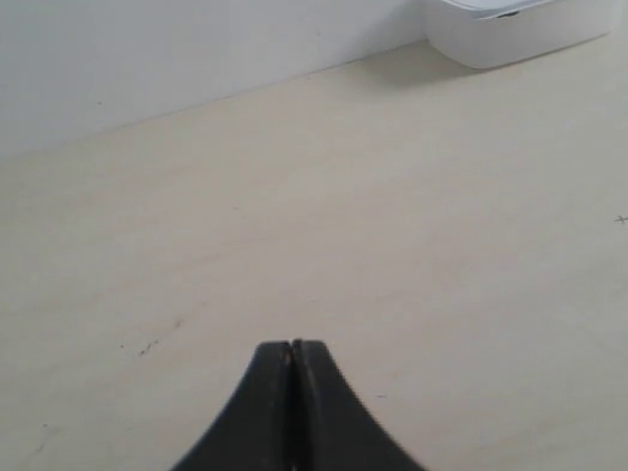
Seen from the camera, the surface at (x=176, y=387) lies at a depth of 0.341 m.
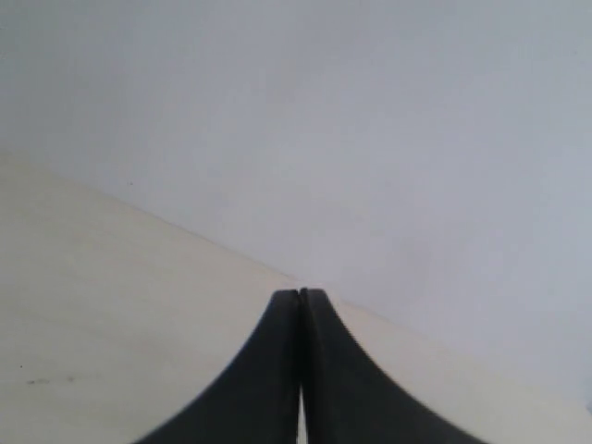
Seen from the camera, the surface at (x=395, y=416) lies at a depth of 0.064 m.
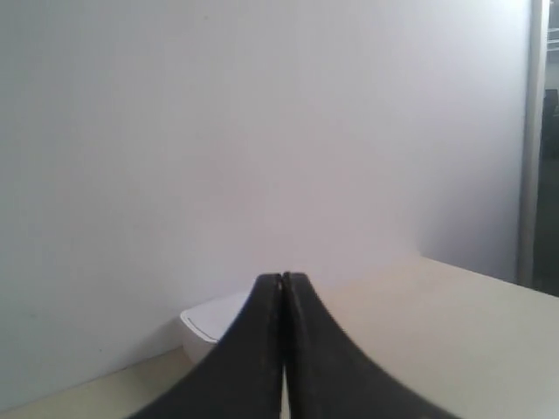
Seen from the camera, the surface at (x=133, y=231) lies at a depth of 0.643 m.
